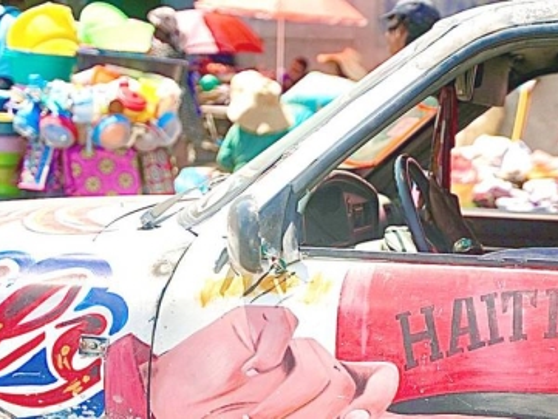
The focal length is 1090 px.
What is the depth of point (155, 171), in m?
6.863
